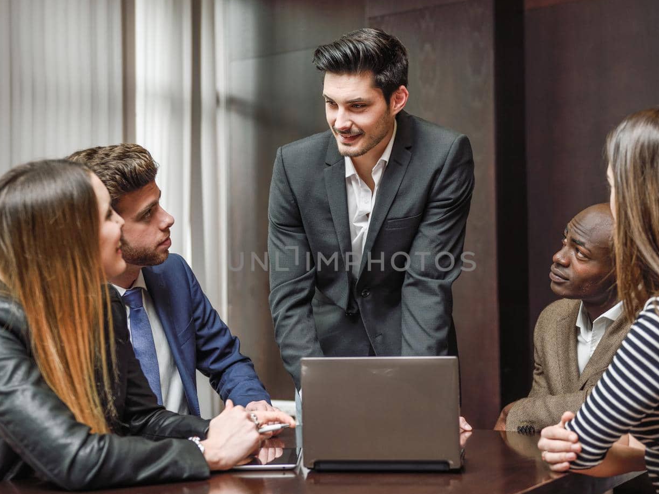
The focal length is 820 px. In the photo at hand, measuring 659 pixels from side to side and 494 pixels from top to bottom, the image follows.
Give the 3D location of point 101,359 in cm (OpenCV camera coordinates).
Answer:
(-43, 21, 155)

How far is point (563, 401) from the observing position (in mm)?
2177

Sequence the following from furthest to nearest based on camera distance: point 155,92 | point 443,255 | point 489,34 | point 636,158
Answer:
1. point 155,92
2. point 489,34
3. point 443,255
4. point 636,158

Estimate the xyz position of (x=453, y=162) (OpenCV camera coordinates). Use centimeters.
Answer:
(37, -25, 246)

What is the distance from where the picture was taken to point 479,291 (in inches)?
148

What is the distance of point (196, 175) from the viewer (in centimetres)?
482

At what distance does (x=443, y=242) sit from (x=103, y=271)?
1151 millimetres

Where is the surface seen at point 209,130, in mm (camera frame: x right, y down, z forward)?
(-703, -686, 4857)

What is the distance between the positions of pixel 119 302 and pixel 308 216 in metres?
0.86

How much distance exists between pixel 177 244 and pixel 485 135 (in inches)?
73.8

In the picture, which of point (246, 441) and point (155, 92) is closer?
point (246, 441)

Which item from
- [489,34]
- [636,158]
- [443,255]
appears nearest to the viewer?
[636,158]

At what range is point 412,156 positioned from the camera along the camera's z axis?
247 cm

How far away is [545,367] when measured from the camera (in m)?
2.40

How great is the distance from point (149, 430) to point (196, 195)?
3168mm

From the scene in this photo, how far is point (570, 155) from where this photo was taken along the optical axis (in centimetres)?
388

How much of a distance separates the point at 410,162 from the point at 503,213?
4.74 feet

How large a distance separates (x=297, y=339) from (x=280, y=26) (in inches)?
114

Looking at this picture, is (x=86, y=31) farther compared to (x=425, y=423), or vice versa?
(x=86, y=31)

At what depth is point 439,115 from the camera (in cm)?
386

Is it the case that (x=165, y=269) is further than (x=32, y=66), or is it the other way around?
(x=32, y=66)

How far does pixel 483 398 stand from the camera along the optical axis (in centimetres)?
383

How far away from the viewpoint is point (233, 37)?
196 inches
